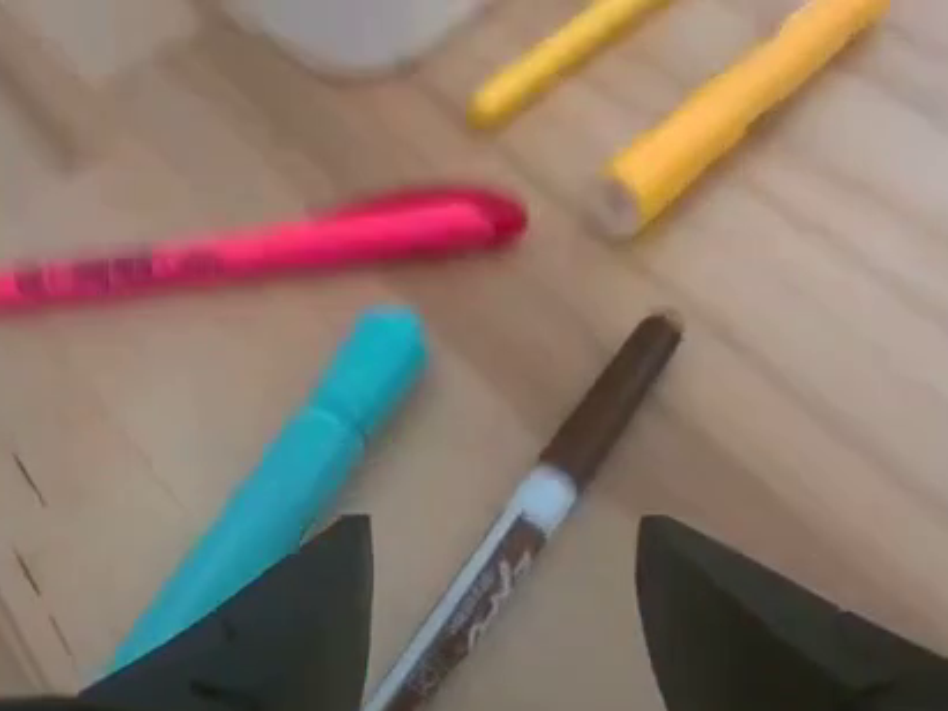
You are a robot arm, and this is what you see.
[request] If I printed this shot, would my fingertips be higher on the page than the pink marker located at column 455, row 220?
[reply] No.
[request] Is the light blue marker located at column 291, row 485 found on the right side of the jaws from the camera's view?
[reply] no
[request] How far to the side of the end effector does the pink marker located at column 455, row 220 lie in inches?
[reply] Something like 0.3 in to the left.
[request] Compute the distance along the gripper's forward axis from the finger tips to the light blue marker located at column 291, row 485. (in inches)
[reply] Something like 1.4 in.
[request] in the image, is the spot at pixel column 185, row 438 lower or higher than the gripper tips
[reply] The spot at pixel column 185, row 438 is higher in the image.
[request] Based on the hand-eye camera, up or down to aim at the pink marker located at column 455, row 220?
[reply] Needs to go up.
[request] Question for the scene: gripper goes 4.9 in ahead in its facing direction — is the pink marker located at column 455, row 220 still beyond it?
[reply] no
